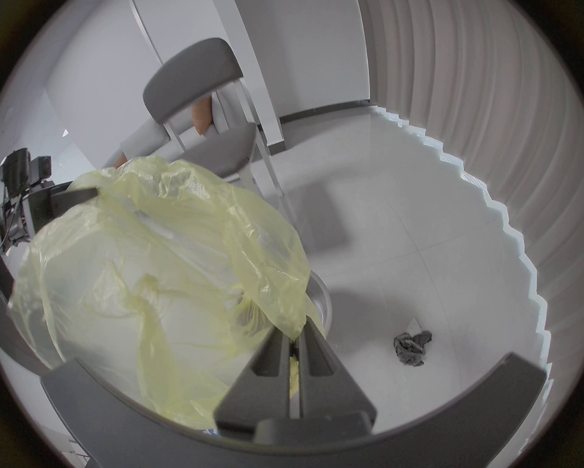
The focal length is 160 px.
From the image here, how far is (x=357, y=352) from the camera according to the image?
0.397 m

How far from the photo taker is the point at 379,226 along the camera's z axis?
0.614m

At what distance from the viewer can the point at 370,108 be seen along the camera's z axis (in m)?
1.402

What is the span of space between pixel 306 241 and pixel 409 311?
0.470 metres

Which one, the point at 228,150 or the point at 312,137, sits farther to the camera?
the point at 312,137

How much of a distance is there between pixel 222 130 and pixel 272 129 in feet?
1.182

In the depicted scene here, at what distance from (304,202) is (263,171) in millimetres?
488

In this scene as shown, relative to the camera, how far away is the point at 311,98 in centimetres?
137.6

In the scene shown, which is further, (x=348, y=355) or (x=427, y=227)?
(x=427, y=227)

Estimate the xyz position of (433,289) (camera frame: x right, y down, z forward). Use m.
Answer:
(0.499, 0.194, 0.420)

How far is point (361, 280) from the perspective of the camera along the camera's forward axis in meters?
0.519

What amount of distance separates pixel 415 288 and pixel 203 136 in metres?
1.440

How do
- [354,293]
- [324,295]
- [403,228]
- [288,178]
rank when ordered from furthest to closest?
1. [288,178]
2. [403,228]
3. [354,293]
4. [324,295]

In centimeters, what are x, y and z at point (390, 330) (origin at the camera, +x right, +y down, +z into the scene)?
(31.5, 30.7, 40.2)

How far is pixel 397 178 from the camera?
73.5 centimetres

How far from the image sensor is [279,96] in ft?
4.363

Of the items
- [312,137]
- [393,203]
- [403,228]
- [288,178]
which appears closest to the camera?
[403,228]

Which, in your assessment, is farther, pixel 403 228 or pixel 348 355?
pixel 403 228

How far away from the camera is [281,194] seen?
86.2 centimetres

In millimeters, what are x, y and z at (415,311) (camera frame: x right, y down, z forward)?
(413, 256, 406)

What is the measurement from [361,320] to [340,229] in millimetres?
363

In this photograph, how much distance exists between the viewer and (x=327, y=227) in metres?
0.679

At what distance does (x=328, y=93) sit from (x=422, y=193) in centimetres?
150.4
